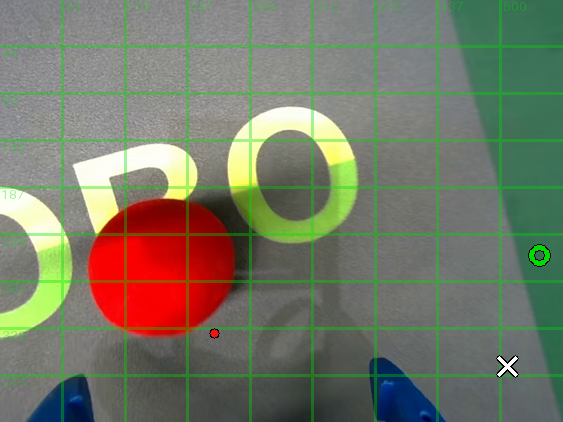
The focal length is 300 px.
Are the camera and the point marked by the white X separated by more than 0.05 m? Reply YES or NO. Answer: YES
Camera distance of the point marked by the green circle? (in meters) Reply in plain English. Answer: 0.112 m.
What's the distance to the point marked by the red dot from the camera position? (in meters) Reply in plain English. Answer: About 0.096 m.
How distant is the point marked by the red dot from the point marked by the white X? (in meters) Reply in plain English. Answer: About 0.105 m apart.
